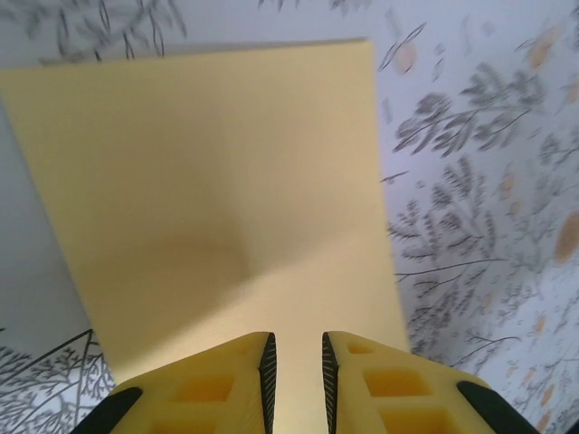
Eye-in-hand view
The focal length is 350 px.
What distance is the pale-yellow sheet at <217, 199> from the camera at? 9.7 cm, roughly.
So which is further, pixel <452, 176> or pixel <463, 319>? It would be pixel <463, 319>.
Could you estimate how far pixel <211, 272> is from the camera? About 10.2 cm from the camera.
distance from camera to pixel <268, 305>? That's 11.6 cm.
